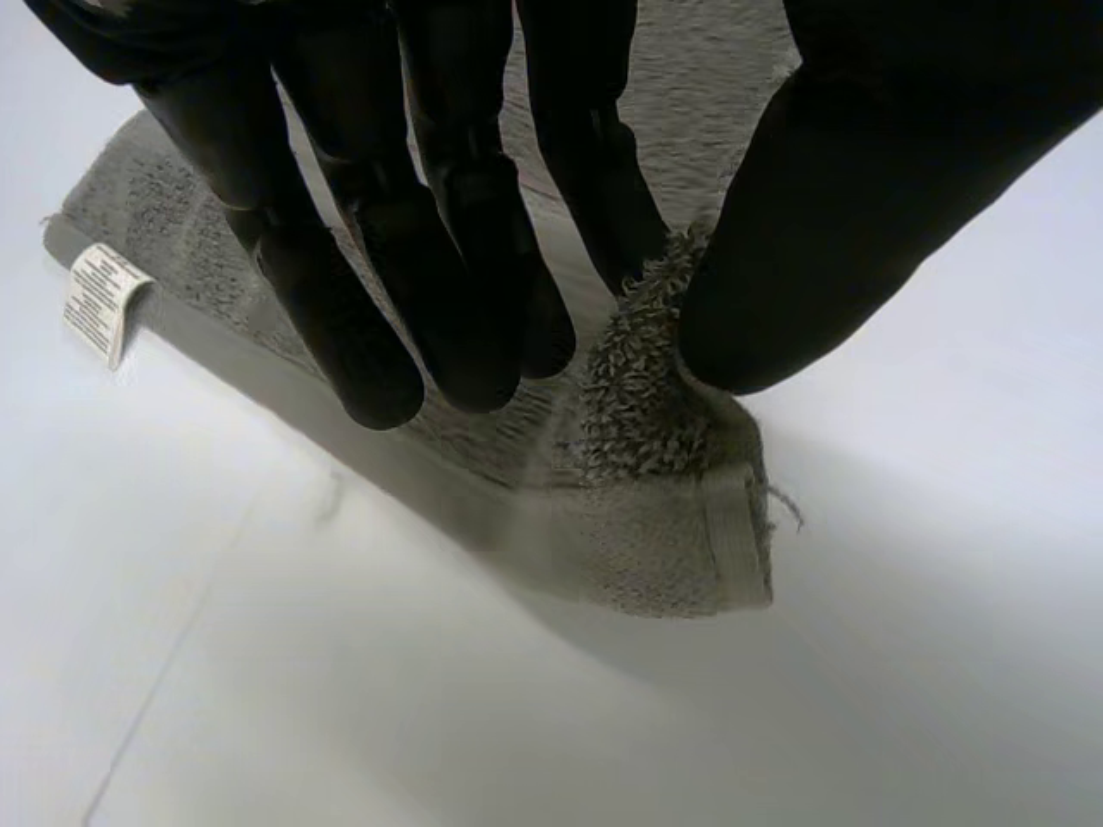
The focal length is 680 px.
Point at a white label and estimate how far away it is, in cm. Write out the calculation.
Location: (104, 302)
Endpoints: (85, 341), (119, 256)
Apparent size = √((119 − 85)² + (341 − 256)²) = 92 px
Physical size ≈ 4.0 cm
Distance = focal length × physical size ÷ apparent size = 680 × 4.0 ÷ 92 = 29.6 cm
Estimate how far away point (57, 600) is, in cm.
25.3
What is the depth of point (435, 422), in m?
0.215
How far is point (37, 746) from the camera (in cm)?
23.5
